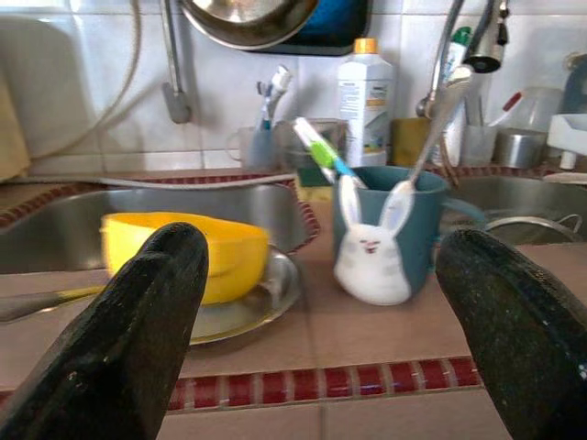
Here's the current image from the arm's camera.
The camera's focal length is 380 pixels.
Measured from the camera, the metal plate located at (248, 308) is twenty-four centimetres away.
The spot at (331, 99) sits seventy-two centimetres from the camera.
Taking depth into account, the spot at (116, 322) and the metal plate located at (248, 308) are nineteen centimetres apart.
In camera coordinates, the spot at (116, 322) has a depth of six centimetres.
